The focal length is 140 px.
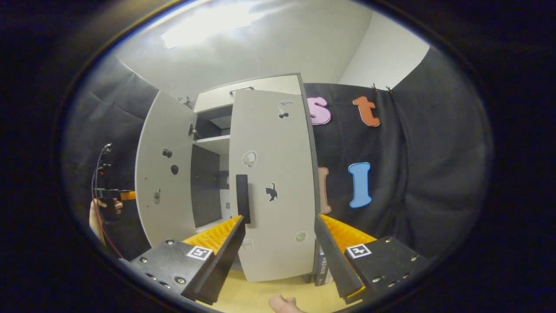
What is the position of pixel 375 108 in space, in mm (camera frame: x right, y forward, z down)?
(689, 749, -411)

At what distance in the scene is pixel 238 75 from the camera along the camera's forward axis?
1539mm

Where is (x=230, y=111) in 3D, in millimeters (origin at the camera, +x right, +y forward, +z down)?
(-231, 596, -258)

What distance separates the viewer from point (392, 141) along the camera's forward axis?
2.275 ft

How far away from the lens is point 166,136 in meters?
0.369

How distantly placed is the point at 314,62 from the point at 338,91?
1.020 meters

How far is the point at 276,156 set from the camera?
0.406 metres

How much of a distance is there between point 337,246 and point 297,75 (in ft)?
2.212

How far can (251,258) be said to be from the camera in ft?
1.071

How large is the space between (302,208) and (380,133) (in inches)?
30.51

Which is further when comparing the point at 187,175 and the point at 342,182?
the point at 342,182

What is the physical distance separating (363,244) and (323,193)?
2.392 ft

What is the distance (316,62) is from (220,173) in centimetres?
181.5

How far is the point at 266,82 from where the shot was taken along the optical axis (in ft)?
1.736

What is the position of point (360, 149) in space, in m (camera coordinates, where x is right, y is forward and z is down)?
(0.497, 0.741, -0.074)

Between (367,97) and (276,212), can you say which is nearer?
(276,212)

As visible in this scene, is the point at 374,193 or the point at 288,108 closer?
the point at 288,108

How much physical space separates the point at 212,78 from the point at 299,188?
80.15 inches

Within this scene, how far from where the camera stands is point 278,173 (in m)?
0.400

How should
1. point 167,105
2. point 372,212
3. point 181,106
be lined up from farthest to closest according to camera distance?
point 372,212 > point 181,106 > point 167,105

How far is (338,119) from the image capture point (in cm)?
77.6

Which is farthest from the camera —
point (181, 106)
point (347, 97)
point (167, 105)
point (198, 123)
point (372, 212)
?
point (347, 97)

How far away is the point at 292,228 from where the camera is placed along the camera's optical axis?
379 millimetres
